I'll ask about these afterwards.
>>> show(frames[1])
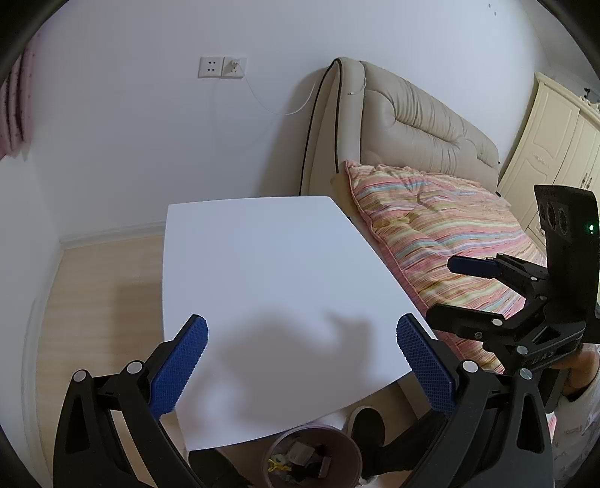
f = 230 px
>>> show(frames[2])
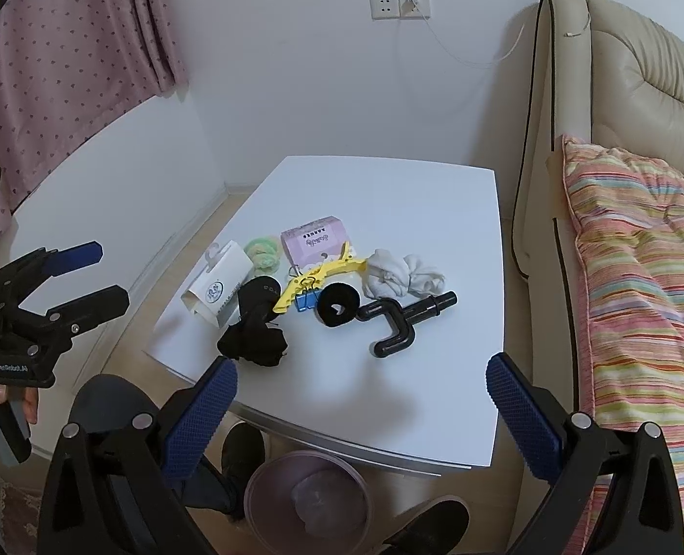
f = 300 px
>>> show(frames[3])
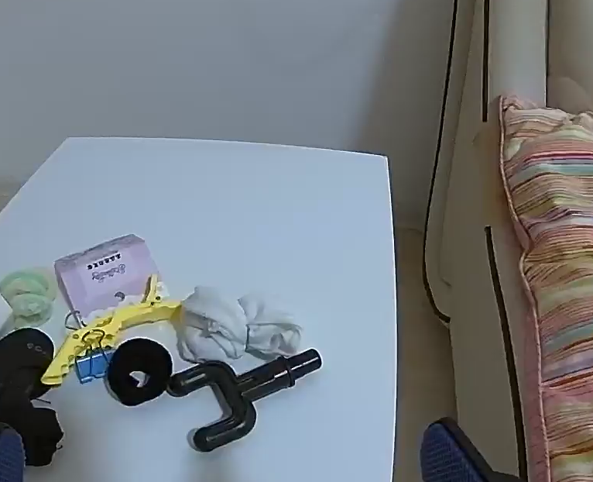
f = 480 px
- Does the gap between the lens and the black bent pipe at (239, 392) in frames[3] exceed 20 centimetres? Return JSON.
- {"result": true}
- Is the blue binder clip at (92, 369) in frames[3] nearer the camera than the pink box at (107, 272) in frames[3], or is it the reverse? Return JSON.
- {"result": "blue binder clip"}
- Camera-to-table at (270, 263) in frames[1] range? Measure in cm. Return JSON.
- {"result_cm": 32.8}
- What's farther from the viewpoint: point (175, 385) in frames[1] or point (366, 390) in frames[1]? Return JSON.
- {"result": "point (366, 390) in frames[1]"}
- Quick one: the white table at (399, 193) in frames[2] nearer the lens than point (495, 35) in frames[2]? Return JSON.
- {"result": true}
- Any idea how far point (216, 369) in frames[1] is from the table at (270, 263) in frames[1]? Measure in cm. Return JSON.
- {"result_cm": 16.8}
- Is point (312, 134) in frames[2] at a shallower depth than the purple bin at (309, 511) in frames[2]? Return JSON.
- {"result": false}
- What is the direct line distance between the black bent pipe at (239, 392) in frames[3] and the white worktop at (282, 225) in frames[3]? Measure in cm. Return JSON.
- {"result_cm": 15.9}
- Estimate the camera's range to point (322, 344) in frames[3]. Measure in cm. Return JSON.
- {"result_cm": 28.6}
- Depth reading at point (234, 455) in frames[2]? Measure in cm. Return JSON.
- {"result_cm": 55.5}
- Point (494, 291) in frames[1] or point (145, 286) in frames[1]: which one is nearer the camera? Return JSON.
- {"result": "point (494, 291) in frames[1]"}
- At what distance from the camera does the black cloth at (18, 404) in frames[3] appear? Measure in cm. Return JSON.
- {"result_cm": 20.9}
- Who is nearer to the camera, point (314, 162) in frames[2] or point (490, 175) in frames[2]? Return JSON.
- {"result": "point (490, 175) in frames[2]"}
